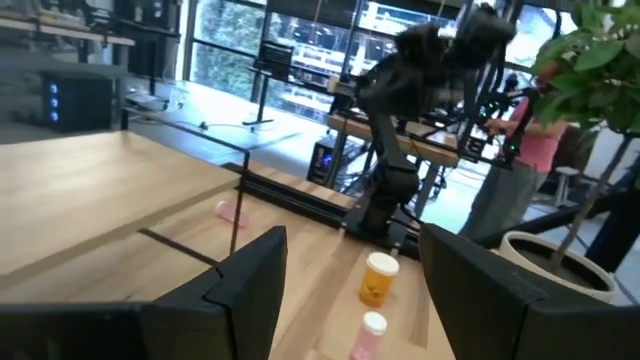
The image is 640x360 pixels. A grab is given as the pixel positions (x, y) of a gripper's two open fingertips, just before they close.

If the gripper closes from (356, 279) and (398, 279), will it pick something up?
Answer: Yes

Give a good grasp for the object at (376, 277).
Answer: [[356, 269], [399, 288]]

